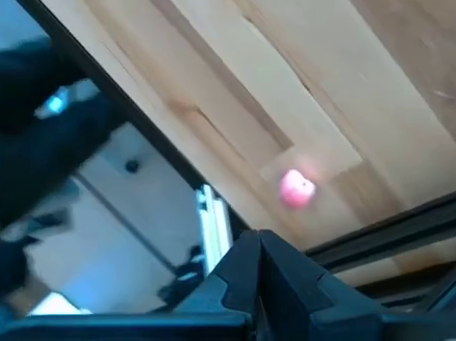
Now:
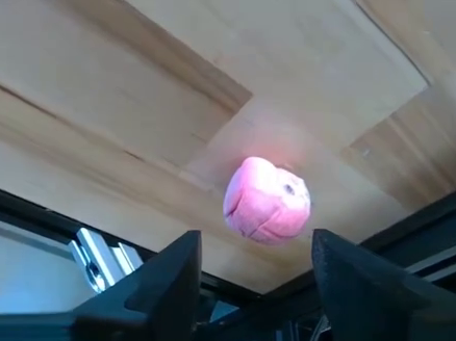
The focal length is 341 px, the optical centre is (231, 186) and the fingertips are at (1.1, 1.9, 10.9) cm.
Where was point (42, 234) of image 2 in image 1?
[188, 182]
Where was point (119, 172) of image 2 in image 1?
[235, 163]
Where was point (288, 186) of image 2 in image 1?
[304, 183]
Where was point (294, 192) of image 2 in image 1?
[303, 189]
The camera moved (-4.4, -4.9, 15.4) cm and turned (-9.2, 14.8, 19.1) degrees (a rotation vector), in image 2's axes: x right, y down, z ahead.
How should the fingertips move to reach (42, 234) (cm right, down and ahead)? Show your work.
Same point in image 1: (188, 182)
Lens distortion: small
Corrected for the turn = (188, 182) rotated by (9.2, -14.8, -19.1) degrees = (85, 156)
Disparity in y = 156 - 234 = -78 px
Pixels from centre = 156 - 186 = -30 px
Depth = (focal length * move down - pixels from centre * move ahead) / disparity = (341 * (-4.9) - (-30) * 15.4) / (-78) = (-1670.9 - (-462)) / (-78) = -1208.9 / (-78) = 15.5 cm
Right of the camera = (x - centre x) * depth / focal length = (42 - 231) * 15.5 / 341 = -8.6 cm
Down from the camera = (y - centre y) * depth / focal length = (234 - 186) * 15.5 / 341 = 2.2 cm
From the fingertips = (right, down, depth) - fingertips = (-8.6, 2.2, 15.5) - (1.1, 1.9, 10.9) = (-9.7, 0.3, 4.6) cm
Between the fingers? no
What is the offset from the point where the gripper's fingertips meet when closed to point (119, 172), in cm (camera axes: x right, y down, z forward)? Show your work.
Same point in image 1: (235, 163)
Lens distortion: small
Corrected for the turn = (235, 163) rotated by (9.2, -14.8, -19.1) degrees = (128, 121)
Disparity in y = 121 - 172 = -51 px
Pixels from centre = 121 - 186 = -65 px
Depth = (focal length * move down - pixels from centre * move ahead) / disparity = (341 * (-4.9) - (-65) * 15.4) / (-51) = (-1670.9 - (-1001)) / (-51) = -669.9 / (-51) = 13.1 cm
Right of the camera = (x - centre x) * depth / focal length = (119 - 231) * 13.1 / 341 = -4.3 cm
Down from the camera = (y - centre y) * depth / focal length = (172 - 186) * 13.1 / 341 = -0.5 cm
From the fingertips = (right, down, depth) - fingertips = (-4.3, -0.5, 13.1) - (1.1, 1.9, 10.9) = (-5.4, -2.4, 2.2) cm
Between the fingers? no
